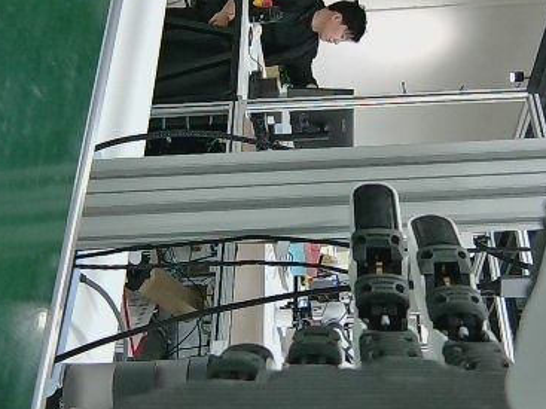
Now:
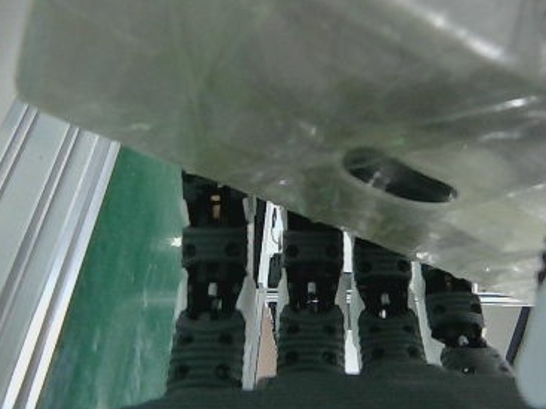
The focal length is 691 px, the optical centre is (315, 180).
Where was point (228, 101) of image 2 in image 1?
out of view
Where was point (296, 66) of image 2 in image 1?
out of view
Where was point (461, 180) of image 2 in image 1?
out of view
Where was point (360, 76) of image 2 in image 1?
out of view
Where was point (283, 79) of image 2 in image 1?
out of view
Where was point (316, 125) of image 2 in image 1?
out of view
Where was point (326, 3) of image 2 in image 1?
out of view
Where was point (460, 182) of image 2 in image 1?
out of view
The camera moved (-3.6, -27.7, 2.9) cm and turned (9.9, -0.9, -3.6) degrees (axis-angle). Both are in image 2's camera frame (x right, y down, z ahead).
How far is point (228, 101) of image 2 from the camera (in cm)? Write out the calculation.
Same point in image 1: out of view, so can't triangulate
Estimated depth ≈ 10.9 cm
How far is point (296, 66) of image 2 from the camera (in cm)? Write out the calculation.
Same point in image 1: out of view, so can't triangulate
Estimated depth ≈ 9.7 cm
